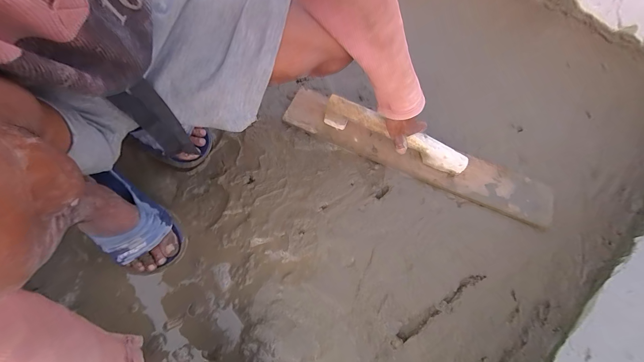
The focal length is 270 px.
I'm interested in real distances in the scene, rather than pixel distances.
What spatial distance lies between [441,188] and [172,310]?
2.319 feet

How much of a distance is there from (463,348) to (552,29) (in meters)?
0.947

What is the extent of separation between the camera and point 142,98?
0.358 metres

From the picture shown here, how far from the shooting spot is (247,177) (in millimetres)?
561

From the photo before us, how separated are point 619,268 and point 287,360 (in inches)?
24.98

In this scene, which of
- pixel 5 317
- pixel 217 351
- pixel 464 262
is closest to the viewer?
pixel 5 317

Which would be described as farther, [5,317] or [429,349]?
[429,349]

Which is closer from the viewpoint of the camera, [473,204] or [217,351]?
[217,351]

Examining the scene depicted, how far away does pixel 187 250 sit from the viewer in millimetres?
511

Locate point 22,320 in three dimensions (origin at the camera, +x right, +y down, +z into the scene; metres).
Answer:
(-0.276, 0.128, 0.251)

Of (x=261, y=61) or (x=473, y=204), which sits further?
(x=473, y=204)

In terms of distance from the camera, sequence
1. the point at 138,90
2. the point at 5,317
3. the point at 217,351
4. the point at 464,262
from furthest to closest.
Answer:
the point at 464,262, the point at 217,351, the point at 138,90, the point at 5,317

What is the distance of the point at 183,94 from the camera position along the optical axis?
0.387 metres

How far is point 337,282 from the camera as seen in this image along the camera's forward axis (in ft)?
1.617

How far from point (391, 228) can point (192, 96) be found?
1.362 feet

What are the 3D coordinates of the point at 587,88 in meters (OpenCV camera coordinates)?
(0.748, -0.262, 0.767)

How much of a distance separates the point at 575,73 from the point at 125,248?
3.905ft

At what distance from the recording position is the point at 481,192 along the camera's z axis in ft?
1.883

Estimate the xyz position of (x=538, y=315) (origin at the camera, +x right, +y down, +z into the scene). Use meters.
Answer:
(0.396, 0.246, 0.498)

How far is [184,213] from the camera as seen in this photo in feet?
1.766

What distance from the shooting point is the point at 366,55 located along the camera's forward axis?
38.1cm

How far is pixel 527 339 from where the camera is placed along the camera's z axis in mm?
482

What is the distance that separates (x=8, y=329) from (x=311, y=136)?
1.622 ft
